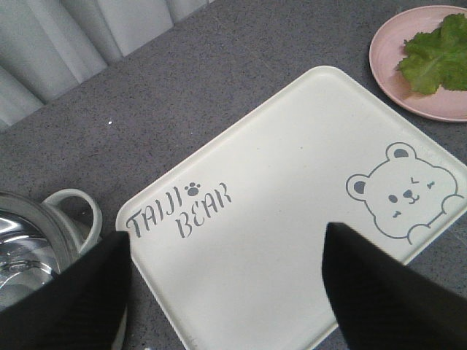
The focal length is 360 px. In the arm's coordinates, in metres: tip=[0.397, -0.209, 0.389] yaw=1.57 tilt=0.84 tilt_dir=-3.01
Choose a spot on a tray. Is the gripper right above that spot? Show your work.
Tray: pixel (226, 231)
Going straight down, the gripper lands at: (259, 308)
Offset right in the picture ~ -0.037 m
Offset up in the picture ~ 0.087 m
Picture right, in the arm's axes = (cos(yaw), sin(yaw)) = (cos(1.57), sin(1.57)) = (0.001, 1.000)
Picture up, in the arm's axes = (-sin(yaw), cos(yaw)) = (-1.000, 0.001)
Move = offset right * picture right + offset up * picture up = -0.037 * (0.001, 1.000) + 0.087 * (-1.000, 0.001) = (-0.087, -0.037) m
Target = tip + move = (0.397, -0.209) + (-0.087, -0.037) = (0.310, -0.246) m
Distance to move = sqrt((-0.087)**2 + (-0.037)**2) = 0.095 m
Lined up (within 0.02 m)? 0.095 >= 0.02, so no
